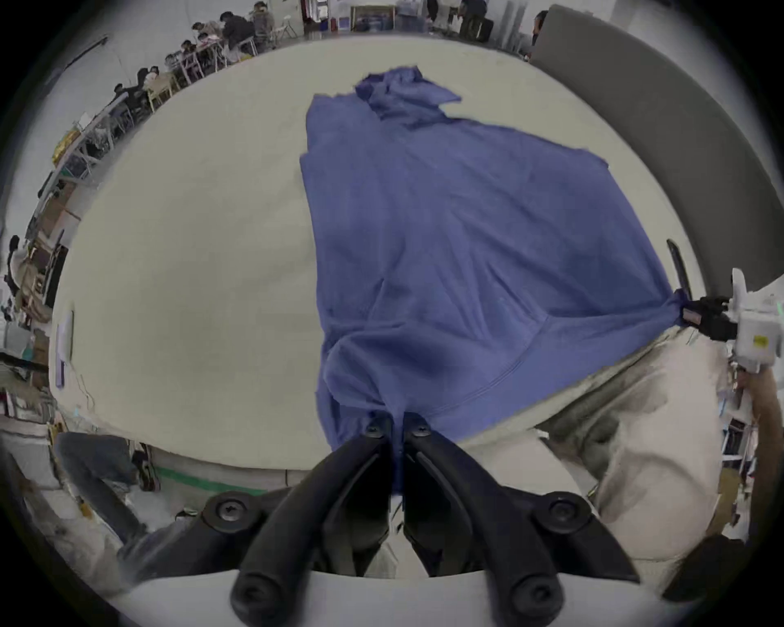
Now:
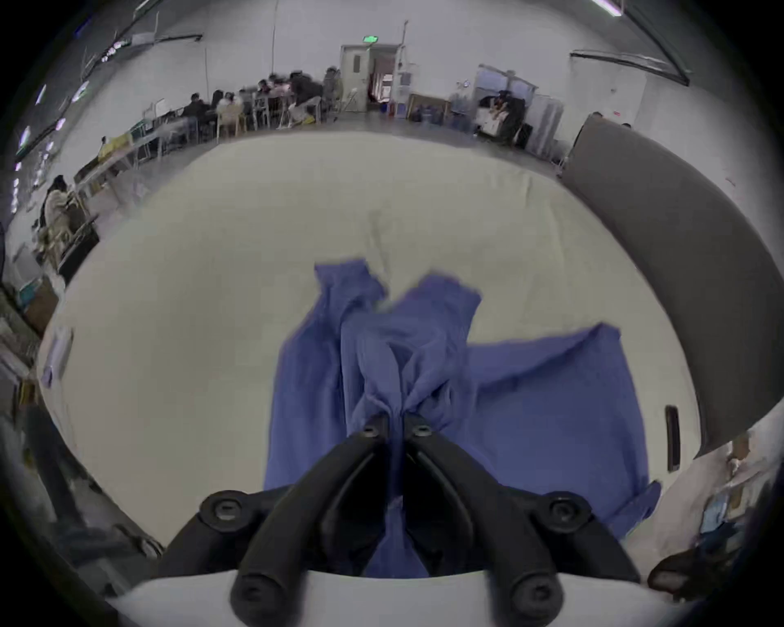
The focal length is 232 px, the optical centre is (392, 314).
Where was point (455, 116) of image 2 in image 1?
[405, 19]
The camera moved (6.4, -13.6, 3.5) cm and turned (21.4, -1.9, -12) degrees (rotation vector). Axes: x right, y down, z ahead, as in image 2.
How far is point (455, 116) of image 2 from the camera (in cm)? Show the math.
In image 1: (405, 19)
Lens distortion: too large to triangulate
Depth by eye ≈ 412.9 cm
